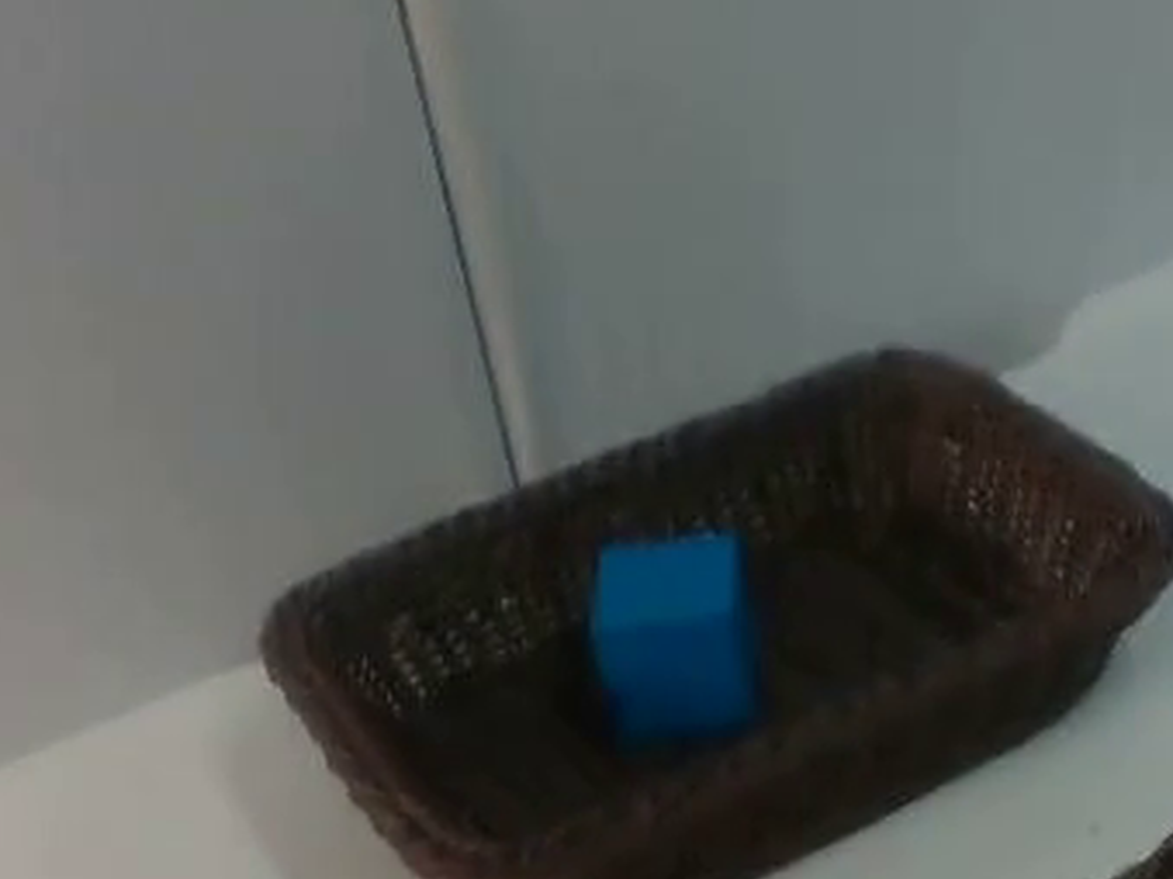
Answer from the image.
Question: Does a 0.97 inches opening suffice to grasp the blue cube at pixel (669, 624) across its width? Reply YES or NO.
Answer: NO.

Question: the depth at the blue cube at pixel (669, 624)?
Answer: Approximately 27.8 inches.

